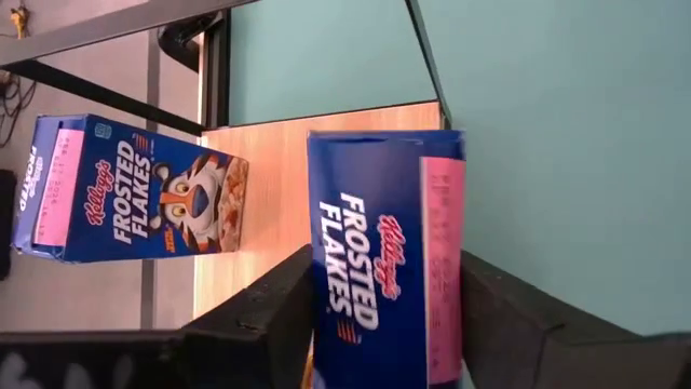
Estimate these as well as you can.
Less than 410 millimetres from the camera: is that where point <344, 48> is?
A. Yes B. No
A
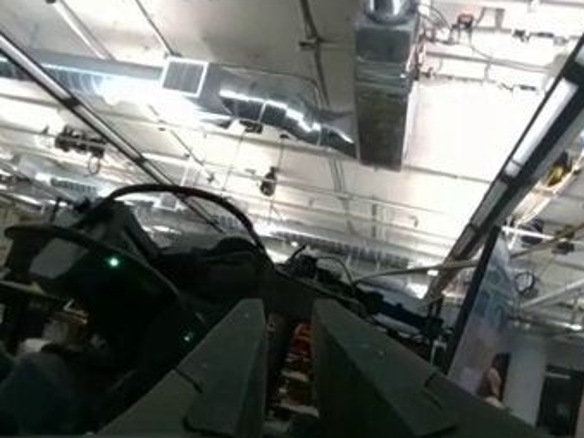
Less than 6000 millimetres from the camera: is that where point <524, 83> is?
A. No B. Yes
B
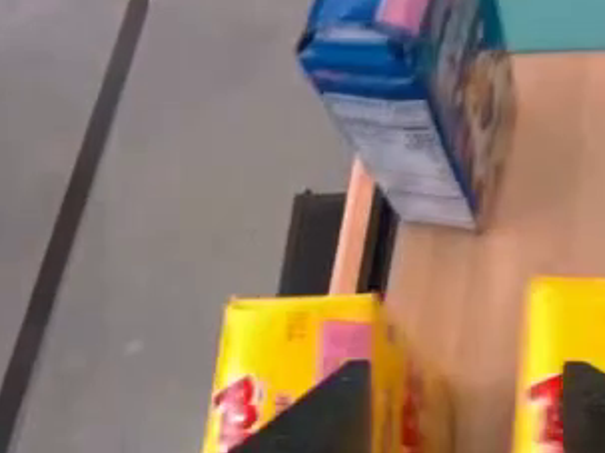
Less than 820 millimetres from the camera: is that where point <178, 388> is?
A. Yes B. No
B
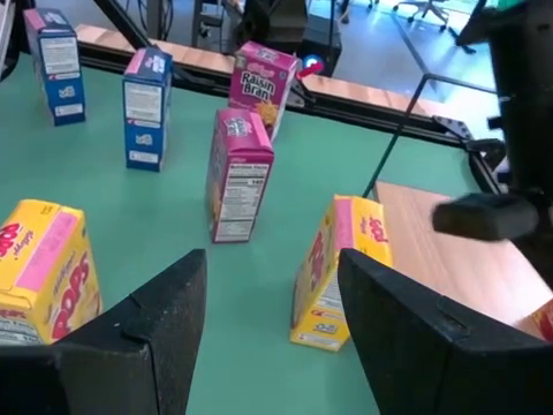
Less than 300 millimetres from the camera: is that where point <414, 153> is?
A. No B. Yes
A
